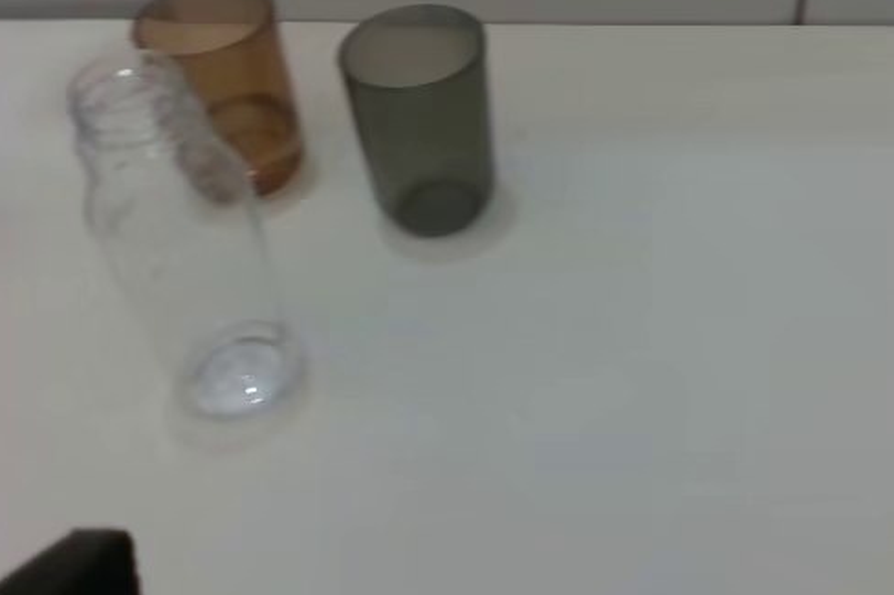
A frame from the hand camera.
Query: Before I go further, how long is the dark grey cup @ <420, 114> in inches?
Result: 4.4
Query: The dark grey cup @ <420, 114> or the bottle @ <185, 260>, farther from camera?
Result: dark grey cup
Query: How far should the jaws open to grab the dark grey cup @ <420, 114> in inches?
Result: 2.5
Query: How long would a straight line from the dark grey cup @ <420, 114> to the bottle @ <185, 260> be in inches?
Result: 5.2
